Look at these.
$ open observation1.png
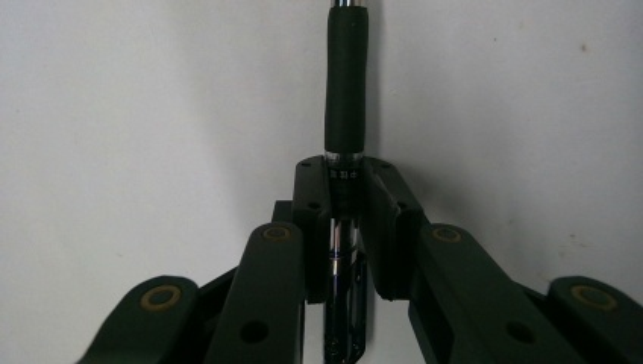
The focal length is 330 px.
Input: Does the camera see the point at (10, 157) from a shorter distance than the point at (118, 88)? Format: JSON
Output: {"answer": false}
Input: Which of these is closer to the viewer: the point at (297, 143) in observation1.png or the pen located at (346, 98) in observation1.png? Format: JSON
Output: {"answer": "pen located at (346, 98) in observation1.png"}
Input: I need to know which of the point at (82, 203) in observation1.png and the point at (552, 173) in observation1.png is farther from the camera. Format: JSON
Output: {"answer": "point at (82, 203) in observation1.png"}
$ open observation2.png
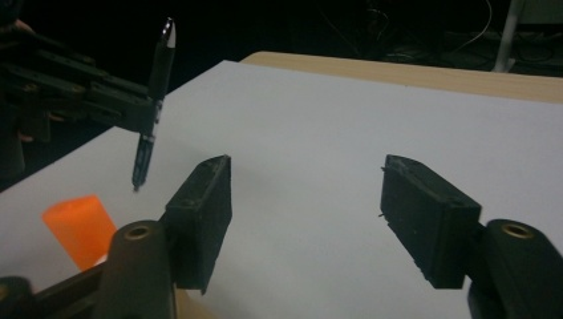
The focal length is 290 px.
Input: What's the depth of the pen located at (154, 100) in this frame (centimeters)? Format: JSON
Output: {"answer_cm": 20.0}
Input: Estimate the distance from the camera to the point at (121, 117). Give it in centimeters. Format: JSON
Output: {"answer_cm": 19.5}
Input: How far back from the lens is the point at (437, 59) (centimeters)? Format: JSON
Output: {"answer_cm": 145.4}
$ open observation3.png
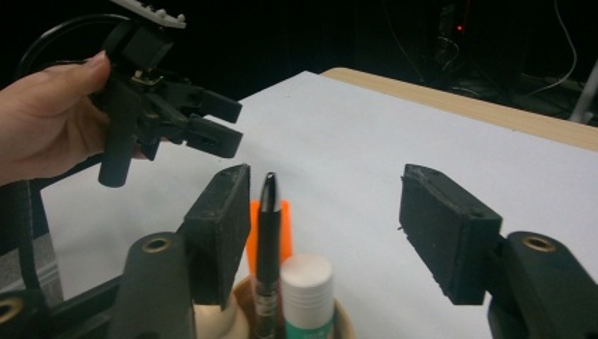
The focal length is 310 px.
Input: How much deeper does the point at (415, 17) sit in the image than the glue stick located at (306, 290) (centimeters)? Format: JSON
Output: {"answer_cm": 118.5}
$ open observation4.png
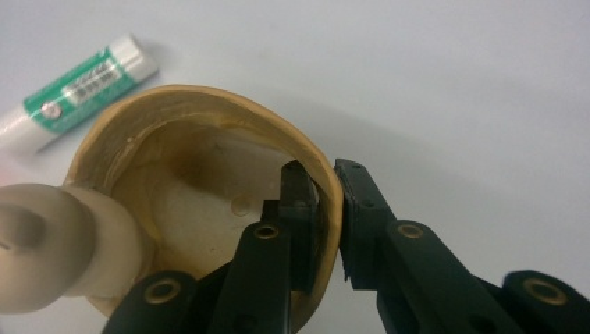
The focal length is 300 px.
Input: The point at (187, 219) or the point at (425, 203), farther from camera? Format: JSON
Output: {"answer": "point at (425, 203)"}
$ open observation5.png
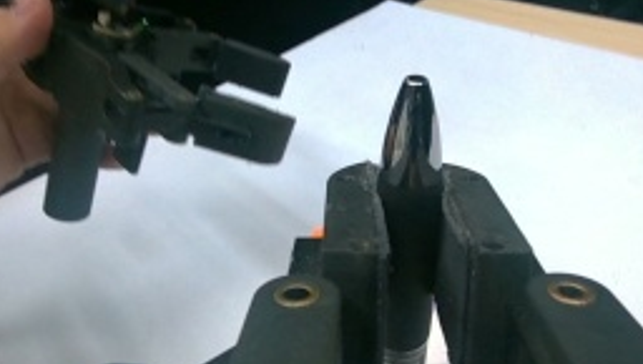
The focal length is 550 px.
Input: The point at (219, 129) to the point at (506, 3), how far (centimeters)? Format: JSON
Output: {"answer_cm": 48.9}
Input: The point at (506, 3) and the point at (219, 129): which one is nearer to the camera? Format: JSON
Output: {"answer": "point at (219, 129)"}
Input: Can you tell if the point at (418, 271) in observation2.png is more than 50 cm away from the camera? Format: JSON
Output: {"answer": false}
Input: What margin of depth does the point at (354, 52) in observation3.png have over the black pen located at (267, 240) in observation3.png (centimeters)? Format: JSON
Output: {"answer_cm": 139.5}
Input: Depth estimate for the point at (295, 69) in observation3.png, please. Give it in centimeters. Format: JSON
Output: {"answer_cm": 161.0}
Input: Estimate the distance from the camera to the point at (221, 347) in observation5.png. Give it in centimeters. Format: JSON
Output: {"answer_cm": 29.9}
